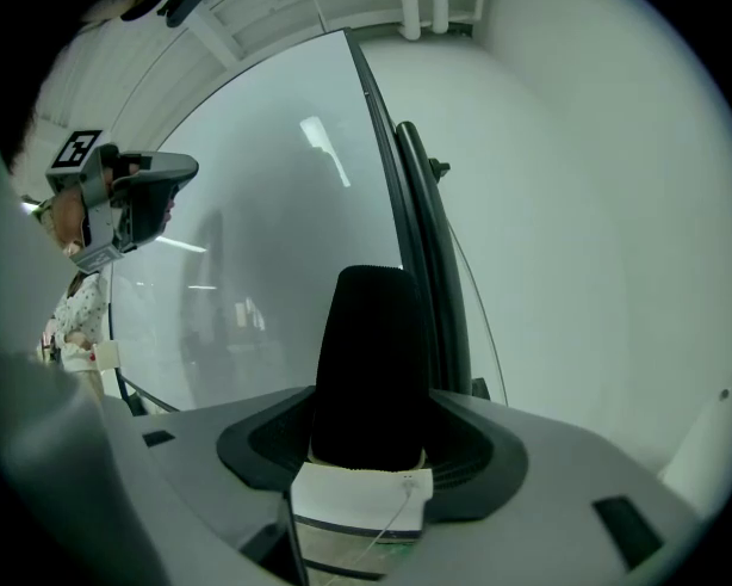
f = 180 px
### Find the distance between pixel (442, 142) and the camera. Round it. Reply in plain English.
Pixel (442, 142) has a depth from the camera of 46 centimetres.

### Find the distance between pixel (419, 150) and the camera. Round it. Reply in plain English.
Pixel (419, 150) has a depth from the camera of 13 centimetres.

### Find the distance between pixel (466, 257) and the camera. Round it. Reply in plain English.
Pixel (466, 257) has a depth from the camera of 42 centimetres.

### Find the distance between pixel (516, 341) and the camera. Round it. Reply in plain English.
Pixel (516, 341) has a depth from the camera of 39 centimetres.

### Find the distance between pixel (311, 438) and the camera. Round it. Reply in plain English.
Pixel (311, 438) has a depth from the camera of 9 centimetres.

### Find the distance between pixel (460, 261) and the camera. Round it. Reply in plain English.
Pixel (460, 261) has a depth from the camera of 41 centimetres.

